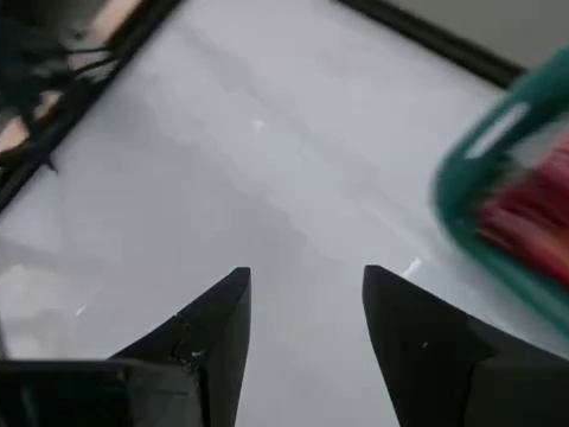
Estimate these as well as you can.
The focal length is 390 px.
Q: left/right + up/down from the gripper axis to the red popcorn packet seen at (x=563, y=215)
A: right: 20.3 cm, down: 4.1 cm
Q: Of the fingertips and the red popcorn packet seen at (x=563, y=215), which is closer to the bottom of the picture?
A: the fingertips
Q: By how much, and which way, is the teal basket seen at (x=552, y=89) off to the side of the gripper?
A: right: 20.6 cm
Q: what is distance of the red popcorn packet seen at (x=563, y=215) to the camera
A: 27.5 cm
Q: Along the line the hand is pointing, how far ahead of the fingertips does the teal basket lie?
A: 20.8 cm
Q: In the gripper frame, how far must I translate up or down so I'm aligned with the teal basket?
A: up: 4.4 cm
